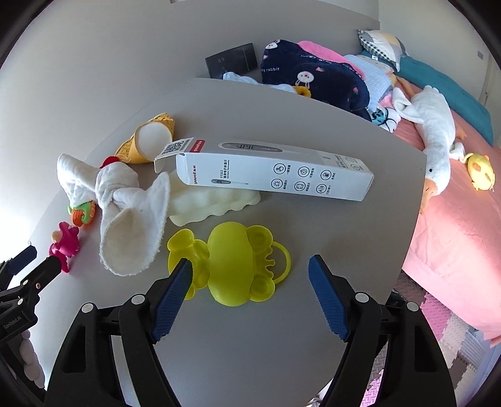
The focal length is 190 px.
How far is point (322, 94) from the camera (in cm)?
35.3
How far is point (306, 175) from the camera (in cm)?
12.8
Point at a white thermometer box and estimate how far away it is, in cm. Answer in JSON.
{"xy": [260, 166], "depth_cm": 12.5}
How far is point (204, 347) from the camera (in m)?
0.109
